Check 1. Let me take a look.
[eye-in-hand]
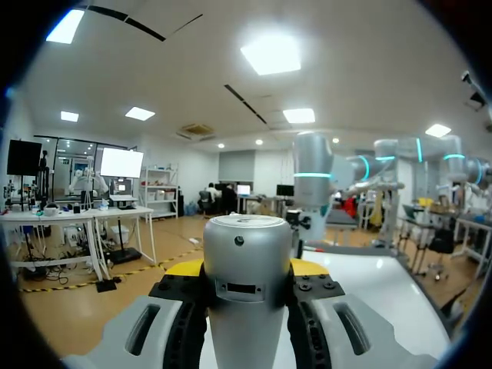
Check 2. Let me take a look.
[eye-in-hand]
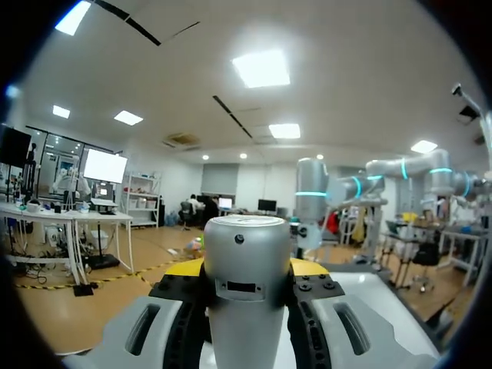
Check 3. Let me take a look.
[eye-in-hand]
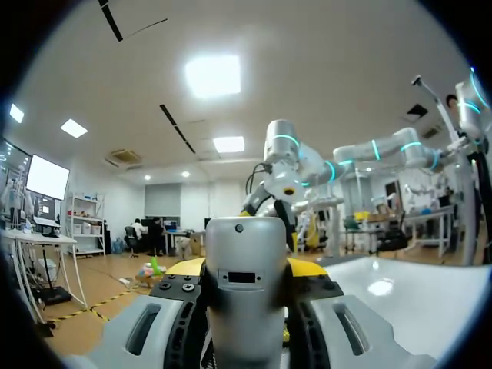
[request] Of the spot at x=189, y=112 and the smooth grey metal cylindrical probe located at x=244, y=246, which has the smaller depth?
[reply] the smooth grey metal cylindrical probe located at x=244, y=246
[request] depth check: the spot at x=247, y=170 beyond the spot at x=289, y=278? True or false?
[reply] true
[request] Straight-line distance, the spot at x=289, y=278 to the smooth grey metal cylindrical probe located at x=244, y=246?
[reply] 0.03 meters
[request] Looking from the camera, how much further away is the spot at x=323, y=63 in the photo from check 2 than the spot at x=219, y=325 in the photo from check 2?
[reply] 1.26 meters
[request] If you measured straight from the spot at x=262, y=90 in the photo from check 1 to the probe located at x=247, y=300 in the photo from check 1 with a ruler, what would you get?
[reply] 2.80 meters
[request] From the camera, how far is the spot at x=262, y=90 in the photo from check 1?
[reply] 2.30 meters
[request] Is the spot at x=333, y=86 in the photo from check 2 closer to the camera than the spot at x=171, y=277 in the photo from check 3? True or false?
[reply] false
